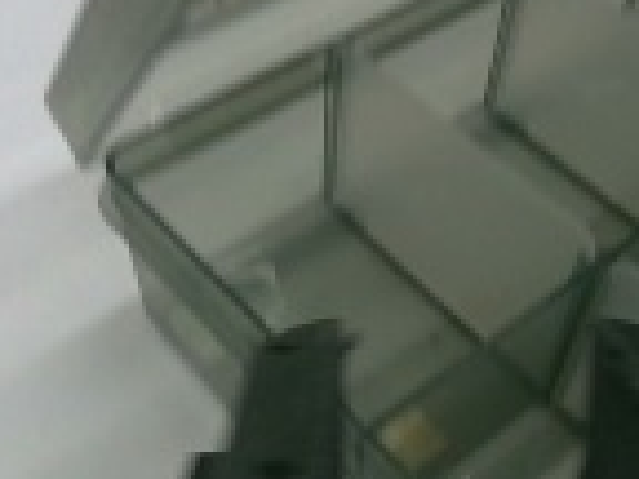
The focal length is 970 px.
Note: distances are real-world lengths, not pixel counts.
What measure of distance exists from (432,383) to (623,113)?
9.6 cm

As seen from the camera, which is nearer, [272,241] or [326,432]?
[326,432]

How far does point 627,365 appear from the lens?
9.1 cm

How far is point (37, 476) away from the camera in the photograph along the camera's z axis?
165mm

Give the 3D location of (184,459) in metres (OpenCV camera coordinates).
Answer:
(-0.023, 0.038, 0.167)

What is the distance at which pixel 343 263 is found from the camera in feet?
0.641

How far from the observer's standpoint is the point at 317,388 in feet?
0.303

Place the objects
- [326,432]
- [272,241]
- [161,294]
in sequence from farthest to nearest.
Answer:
1. [272,241]
2. [161,294]
3. [326,432]

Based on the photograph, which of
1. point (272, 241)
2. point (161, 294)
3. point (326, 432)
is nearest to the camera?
point (326, 432)

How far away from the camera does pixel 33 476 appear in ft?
0.541

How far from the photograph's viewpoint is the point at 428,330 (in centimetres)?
18.6

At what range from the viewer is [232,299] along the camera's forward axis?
0.131 metres

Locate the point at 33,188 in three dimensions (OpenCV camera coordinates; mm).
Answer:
(-60, -10, 211)

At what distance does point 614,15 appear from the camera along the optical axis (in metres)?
0.187

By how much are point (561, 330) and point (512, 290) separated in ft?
0.067

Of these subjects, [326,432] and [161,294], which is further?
[161,294]

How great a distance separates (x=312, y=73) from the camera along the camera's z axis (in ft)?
0.576

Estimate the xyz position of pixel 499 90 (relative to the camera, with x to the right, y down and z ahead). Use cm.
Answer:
(4.1, -3.3, 22.1)

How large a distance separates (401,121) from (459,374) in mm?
53

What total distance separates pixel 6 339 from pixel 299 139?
0.067m
